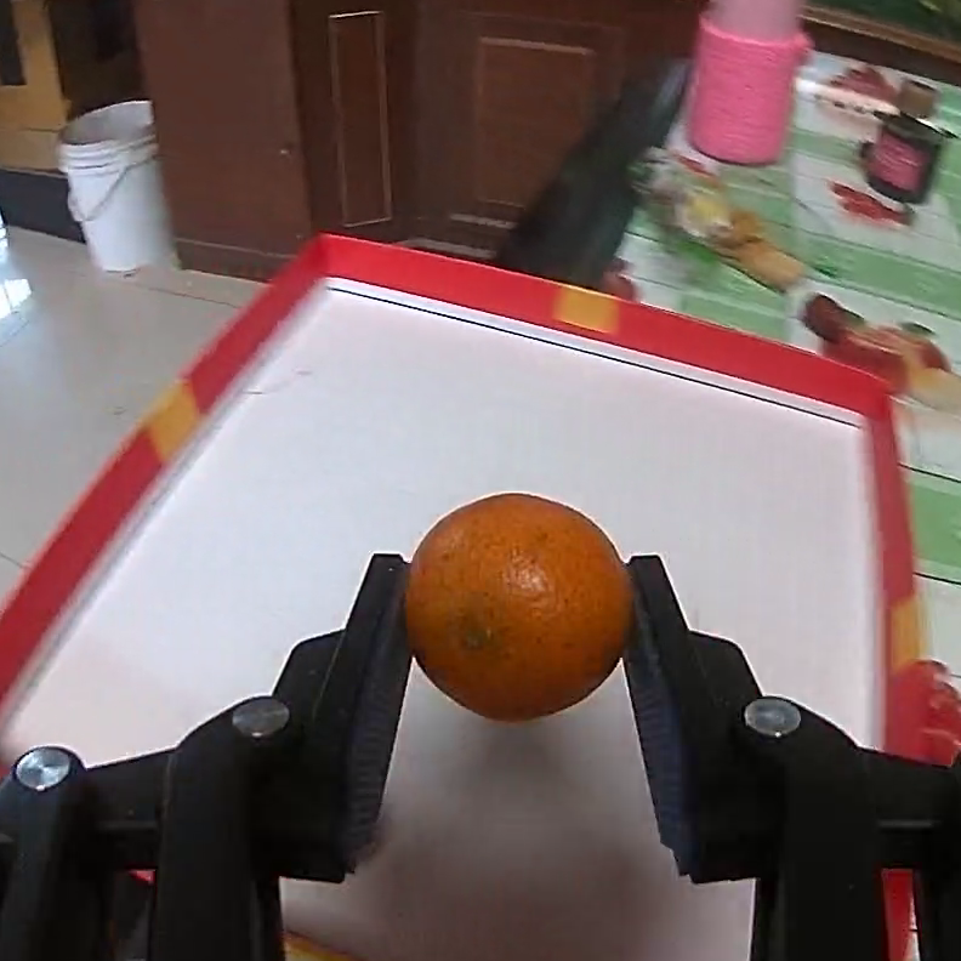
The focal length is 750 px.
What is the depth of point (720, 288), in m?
0.40
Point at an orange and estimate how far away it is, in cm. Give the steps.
Pixel: (521, 592)
Edge pixels: (405, 607), (631, 607)
Size in the image = 631 - 405 = 226 px
Actual size ≈ 3.3 cm
Distance = focal length · actual size / size in the image = 750 · 3.3 / 226 = 11.0 cm
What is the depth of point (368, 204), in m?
1.58
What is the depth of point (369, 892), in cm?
15.6
